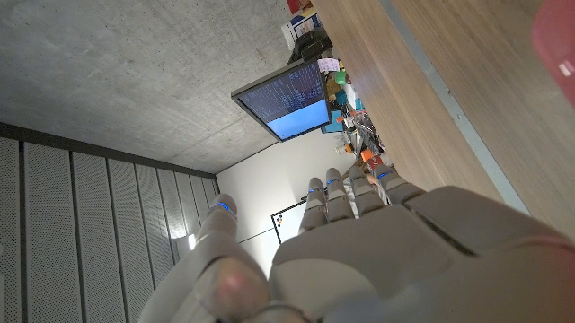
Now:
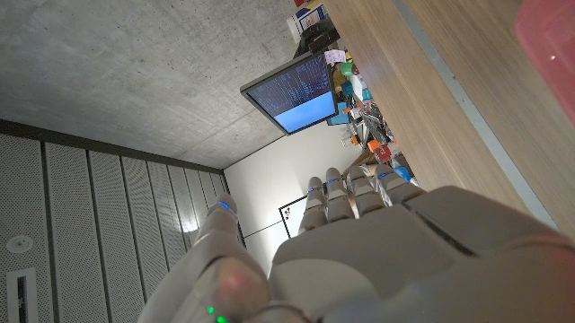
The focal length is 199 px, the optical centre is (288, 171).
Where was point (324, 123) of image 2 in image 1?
[318, 131]
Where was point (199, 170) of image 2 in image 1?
[190, 175]
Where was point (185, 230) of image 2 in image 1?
[173, 236]
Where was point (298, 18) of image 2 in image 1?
[293, 25]
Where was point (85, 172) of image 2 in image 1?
[67, 174]
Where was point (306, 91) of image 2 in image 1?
[299, 99]
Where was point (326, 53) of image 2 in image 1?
[319, 61]
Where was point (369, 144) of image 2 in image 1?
[362, 153]
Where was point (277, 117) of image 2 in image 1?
[270, 123]
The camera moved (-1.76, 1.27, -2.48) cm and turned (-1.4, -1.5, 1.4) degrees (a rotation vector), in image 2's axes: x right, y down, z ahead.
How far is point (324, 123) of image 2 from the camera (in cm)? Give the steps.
In image 1: (318, 131)
Lens distortion: small
With the camera's turn undone = (318, 131) rotated by (1.4, 1.5, -1.4) degrees = (322, 125)
Disparity in x = 322 - 324 = -2 px, too small to triangulate
Depth by eye ≈ 245.3 cm
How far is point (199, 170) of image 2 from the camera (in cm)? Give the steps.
In image 1: (190, 175)
Lens distortion: small
With the camera's turn undone = (190, 175) rotated by (1.4, 1.5, -1.4) degrees = (196, 172)
Disparity in x = 196 - 199 = -3 px, too small to triangulate
Depth by eye ≈ 226.8 cm
